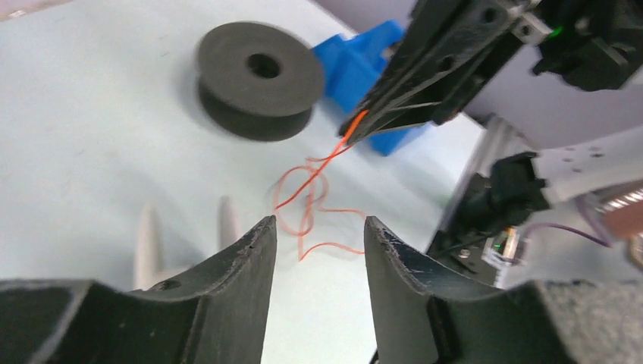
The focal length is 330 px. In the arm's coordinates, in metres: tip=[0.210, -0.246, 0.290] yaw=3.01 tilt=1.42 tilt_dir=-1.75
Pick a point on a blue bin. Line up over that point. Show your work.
Blue bin: pixel (351, 58)
Spot straight below the gripper: (252, 318)
Error right in the image ≈ 0.105 m
Error up in the image ≈ 0.379 m
Image right, in the arm's axes = (cos(yaw), sin(yaw)) = (cos(3.01), sin(3.01)) = (-0.991, 0.131)
Image up, in the arm's axes = (-sin(yaw), cos(yaw)) = (-0.131, -0.991)
Move = error right × image right + error up × image up = 0.105 × (-0.991, 0.131) + 0.379 × (-0.131, -0.991) = (-0.154, -0.362) m
Target = tip + move = (0.210, -0.246) + (-0.154, -0.362) = (0.056, -0.608) m
Length of the move = √((-0.154)² + (-0.362)²) = 0.393 m
Already lined up (within 0.02 m)? 0.393 ≥ 0.02, so no
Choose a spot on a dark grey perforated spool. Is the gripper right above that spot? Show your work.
Dark grey perforated spool: pixel (261, 71)
Spot straight below the gripper: (252, 318)
Error right in the image ≈ -0.030 m (measured parallel to the ground, though from here the point appears right of the landing spot)
Error up in the image ≈ 0.363 m
Image right, in the arm's axes = (cos(yaw), sin(yaw)) = (cos(3.01), sin(3.01)) = (-0.991, 0.131)
Image up, in the arm's axes = (-sin(yaw), cos(yaw)) = (-0.131, -0.991)
Move = error right × image right + error up × image up = -0.030 × (-0.991, 0.131) + 0.363 × (-0.131, -0.991) = (-0.018, -0.364) m
Target = tip + move = (0.210, -0.246) + (-0.018, -0.364) = (0.192, -0.610) m
Length of the move = √((-0.018)² + (-0.364)²) = 0.364 m
Lined up (within 0.02 m)? 0.364 ≥ 0.02, so no
